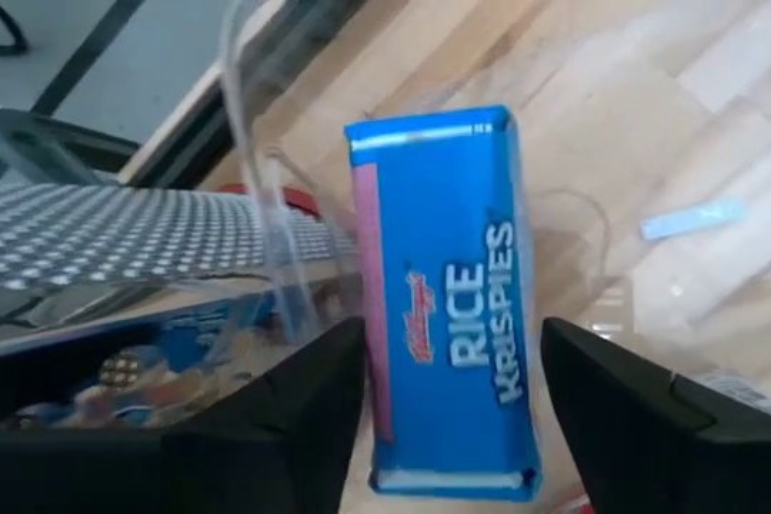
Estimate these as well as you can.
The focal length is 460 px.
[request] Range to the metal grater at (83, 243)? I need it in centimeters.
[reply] 9.4
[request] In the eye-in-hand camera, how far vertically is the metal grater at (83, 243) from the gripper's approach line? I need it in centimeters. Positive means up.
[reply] 2.7
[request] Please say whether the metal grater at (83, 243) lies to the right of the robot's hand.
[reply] no
